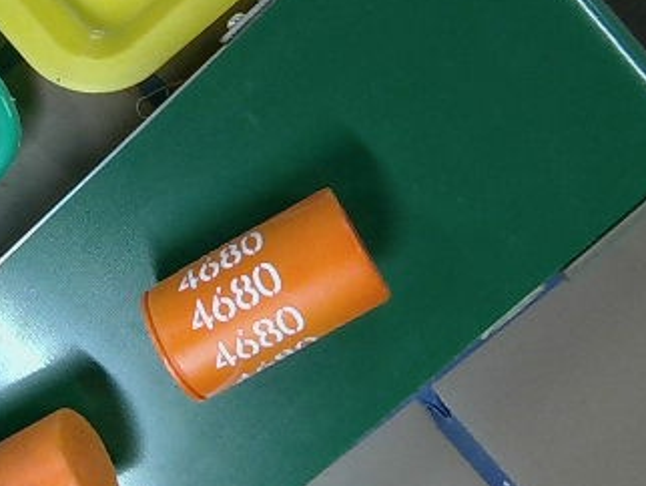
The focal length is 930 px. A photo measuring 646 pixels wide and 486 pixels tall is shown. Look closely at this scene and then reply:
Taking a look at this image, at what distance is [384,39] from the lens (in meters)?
0.346

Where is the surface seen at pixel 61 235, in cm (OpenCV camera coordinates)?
(-10.0, -0.3, 35.1)

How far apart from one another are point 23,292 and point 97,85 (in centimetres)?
9.0

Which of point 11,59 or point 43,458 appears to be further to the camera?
point 11,59

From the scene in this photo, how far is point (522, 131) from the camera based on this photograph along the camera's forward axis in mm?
357

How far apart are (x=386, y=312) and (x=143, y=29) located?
15.2cm

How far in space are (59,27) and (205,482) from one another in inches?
7.75

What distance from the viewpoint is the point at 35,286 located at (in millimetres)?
355

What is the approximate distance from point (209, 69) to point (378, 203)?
0.268 feet

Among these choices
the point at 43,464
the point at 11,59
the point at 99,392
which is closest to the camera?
the point at 43,464

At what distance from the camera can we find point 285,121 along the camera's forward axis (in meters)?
0.350

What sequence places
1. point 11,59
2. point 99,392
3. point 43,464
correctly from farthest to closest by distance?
point 11,59 > point 99,392 > point 43,464

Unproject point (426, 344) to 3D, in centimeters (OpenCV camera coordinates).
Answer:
(4.0, 3.9, 37.3)

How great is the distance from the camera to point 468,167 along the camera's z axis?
359 mm

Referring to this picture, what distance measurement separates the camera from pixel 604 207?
0.365 m

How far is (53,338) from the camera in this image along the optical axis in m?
0.361

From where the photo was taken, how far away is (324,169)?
0.355 meters

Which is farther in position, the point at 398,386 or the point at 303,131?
the point at 398,386

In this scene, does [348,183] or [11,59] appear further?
[11,59]

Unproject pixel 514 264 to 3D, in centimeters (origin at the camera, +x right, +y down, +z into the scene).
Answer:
(7.3, 0.8, 36.8)

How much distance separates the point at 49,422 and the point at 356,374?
0.394ft

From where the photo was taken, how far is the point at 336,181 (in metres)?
0.357

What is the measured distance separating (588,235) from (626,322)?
104 millimetres
